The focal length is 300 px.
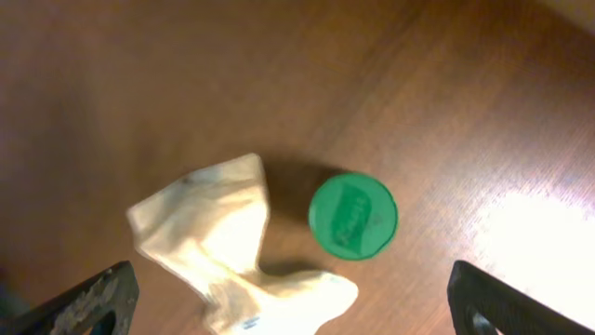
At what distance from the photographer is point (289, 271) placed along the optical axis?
0.309m

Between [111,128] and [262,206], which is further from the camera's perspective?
[111,128]

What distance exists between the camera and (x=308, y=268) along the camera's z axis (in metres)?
0.307

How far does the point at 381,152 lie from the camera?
302 millimetres

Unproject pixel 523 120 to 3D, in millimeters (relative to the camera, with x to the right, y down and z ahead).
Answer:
(223, -45, 291)

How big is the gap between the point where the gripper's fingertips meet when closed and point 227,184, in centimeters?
21.1

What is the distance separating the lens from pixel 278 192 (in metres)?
0.310

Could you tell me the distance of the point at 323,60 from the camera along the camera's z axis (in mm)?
306

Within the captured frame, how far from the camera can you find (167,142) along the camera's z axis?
0.319 meters

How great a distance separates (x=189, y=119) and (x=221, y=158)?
0.178 feet

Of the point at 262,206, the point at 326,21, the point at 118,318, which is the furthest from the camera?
the point at 326,21

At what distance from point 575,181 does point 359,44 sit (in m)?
0.247

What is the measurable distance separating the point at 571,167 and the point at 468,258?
130 mm

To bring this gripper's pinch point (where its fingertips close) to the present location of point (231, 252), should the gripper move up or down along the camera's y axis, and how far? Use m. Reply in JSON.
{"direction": "down", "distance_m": 0.041}

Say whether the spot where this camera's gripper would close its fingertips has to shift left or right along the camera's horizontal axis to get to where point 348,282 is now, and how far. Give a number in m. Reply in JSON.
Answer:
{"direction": "right", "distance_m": 0.049}

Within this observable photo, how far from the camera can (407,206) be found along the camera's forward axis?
0.982 ft

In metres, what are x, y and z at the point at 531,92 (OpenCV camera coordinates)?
(0.230, -0.072, 0.290)

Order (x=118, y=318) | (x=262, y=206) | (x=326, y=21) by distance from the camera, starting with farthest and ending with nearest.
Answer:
1. (x=326, y=21)
2. (x=262, y=206)
3. (x=118, y=318)

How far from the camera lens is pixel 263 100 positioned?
12.25 inches

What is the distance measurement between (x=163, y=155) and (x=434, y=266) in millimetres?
300

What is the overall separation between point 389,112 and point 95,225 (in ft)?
1.096

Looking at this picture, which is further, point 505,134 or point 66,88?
point 66,88

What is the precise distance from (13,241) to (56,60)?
206mm

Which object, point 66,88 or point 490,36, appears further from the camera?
point 66,88

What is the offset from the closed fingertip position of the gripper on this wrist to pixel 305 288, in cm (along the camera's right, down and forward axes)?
(1.0, 7.3, 16.9)

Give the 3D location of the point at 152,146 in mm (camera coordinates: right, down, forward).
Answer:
(-151, -21, 320)

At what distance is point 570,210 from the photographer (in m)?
0.287
